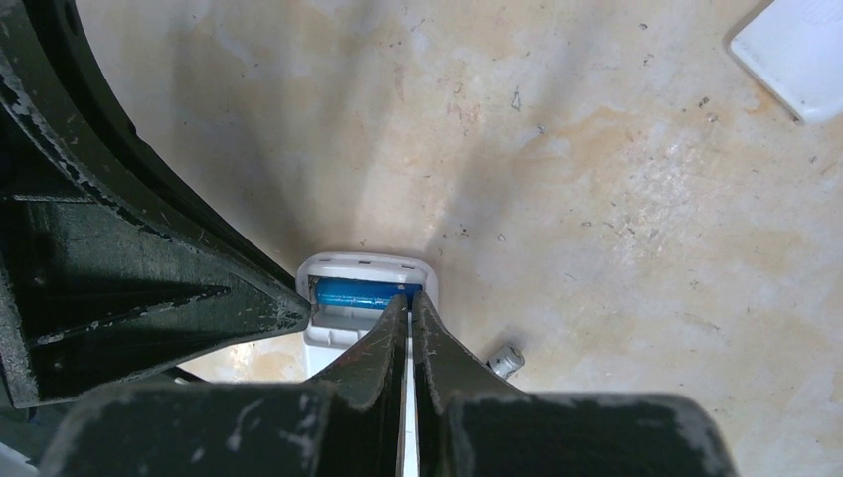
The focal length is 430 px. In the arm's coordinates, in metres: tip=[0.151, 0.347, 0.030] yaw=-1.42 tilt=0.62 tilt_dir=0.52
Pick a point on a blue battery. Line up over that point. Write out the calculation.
Blue battery: at (341, 292)
Going straight down, the gripper lands at: (422, 281)
Gap right in the image ~ -0.028 m
Gap up in the image ~ -0.003 m
Image right, in the arm's axes = (cos(yaw), sin(yaw)) = (cos(-1.42), sin(-1.42)) = (0.150, -0.989)
Image up, in the arm's axes = (-sin(yaw), cos(yaw)) = (0.989, 0.150)
Move = gap right * image right + gap up * image up = -0.028 * (0.150, -0.989) + (-0.003) * (0.989, 0.150) = (-0.007, 0.027) m
Goal = tip + move = (0.151, 0.347) + (-0.007, 0.027) = (0.144, 0.374) m
Length of the move = sqrt((-0.007)**2 + 0.027**2) = 0.028 m
Lined up before moving (within 0.02 m)? 0.028 >= 0.02, so no
